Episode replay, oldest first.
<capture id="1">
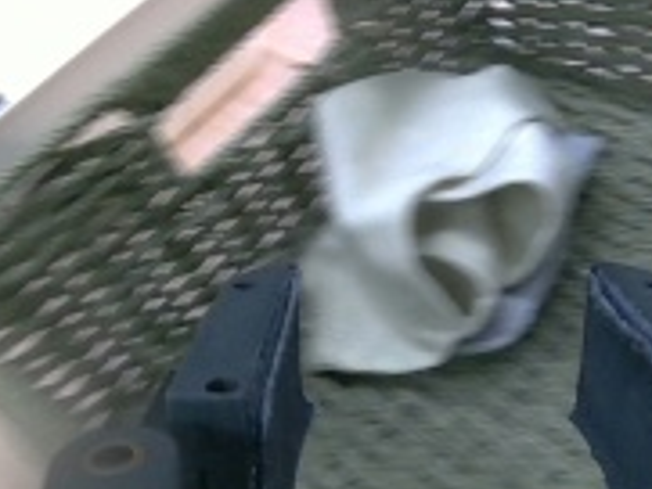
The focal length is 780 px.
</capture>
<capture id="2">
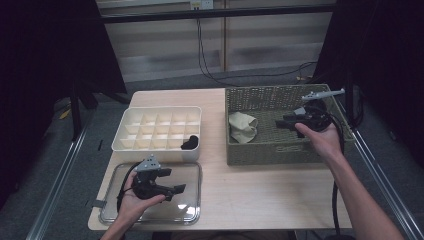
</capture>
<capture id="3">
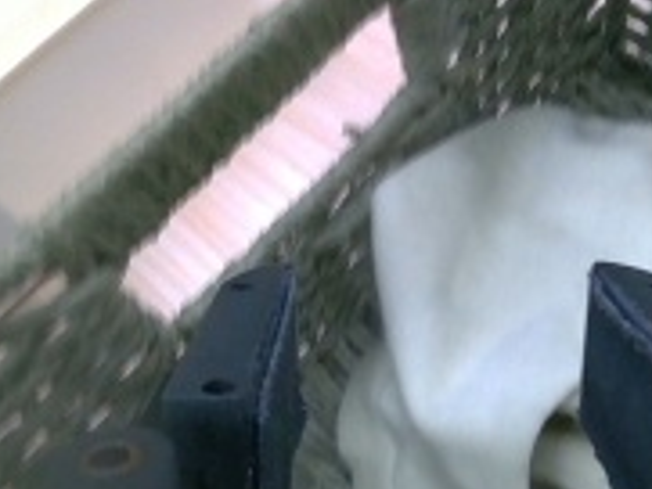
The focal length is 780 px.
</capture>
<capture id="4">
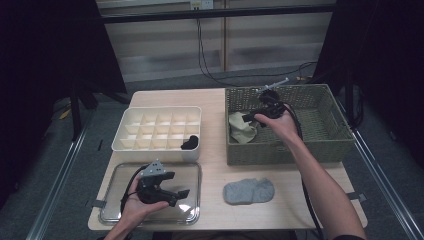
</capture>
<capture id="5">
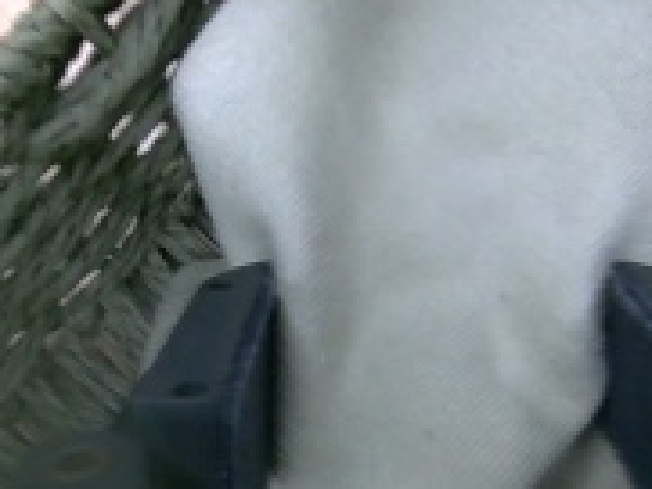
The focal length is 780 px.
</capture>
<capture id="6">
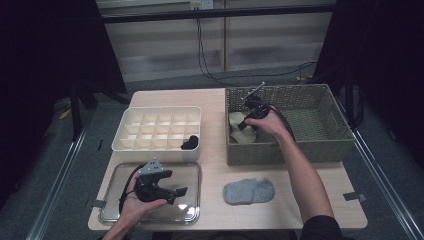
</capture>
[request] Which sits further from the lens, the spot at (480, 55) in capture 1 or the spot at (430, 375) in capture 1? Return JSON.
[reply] {"answer": "spot at (480, 55) in capture 1"}
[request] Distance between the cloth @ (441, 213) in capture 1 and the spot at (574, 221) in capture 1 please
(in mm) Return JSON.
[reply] {"answer_mm": 74}
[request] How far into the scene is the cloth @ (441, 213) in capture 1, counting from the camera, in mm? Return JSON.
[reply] {"answer_mm": 251}
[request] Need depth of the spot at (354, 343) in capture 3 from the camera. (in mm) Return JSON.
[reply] {"answer_mm": 227}
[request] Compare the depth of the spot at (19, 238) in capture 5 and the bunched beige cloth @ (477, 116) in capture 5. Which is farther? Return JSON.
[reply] {"answer": "spot at (19, 238) in capture 5"}
